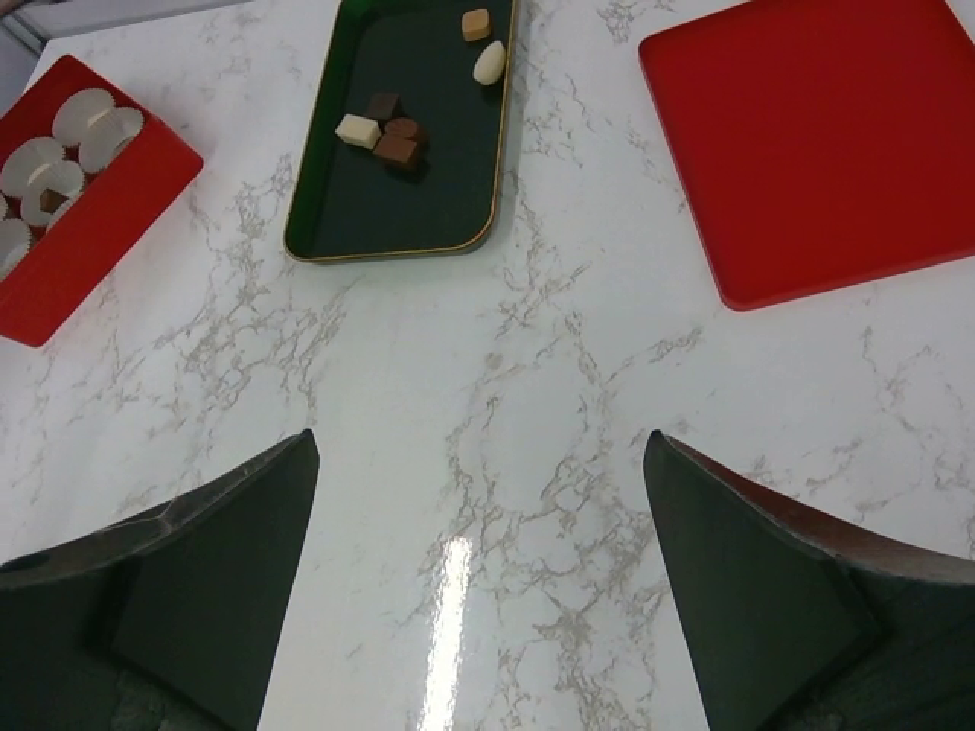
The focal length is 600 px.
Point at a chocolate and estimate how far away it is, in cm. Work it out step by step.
Pixel: (398, 151)
Opposite edges: (376, 145), (419, 158)
Span in pixels = sqrt((419 - 376)**2 + (158 - 145)**2) = 45 px
Actual span ~ 3.9 cm
Distance from the camera = focal length * actual span / span in pixels = 600 * 3.9 / 45 = 52.0 cm
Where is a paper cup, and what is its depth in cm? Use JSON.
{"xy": [89, 105], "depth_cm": 62.9}
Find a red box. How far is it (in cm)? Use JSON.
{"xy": [127, 197], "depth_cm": 54.7}
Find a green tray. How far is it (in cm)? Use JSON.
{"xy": [357, 209], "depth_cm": 50.5}
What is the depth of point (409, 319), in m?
0.455
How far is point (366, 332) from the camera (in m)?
0.462
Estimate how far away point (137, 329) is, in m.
0.536
